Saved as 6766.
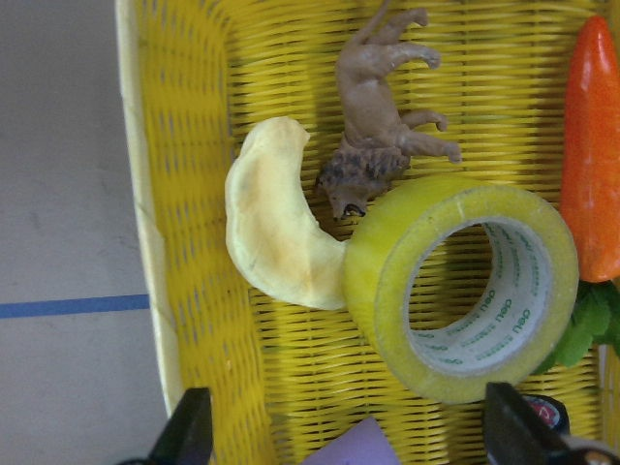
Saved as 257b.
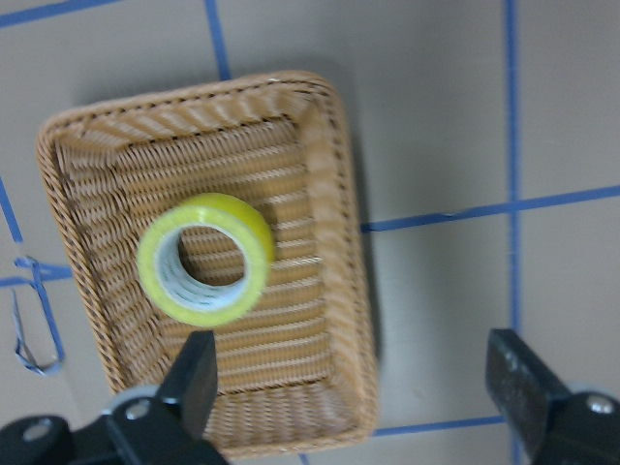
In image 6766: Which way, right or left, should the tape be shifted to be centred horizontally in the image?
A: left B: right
A
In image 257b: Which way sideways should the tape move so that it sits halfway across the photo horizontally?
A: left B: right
B
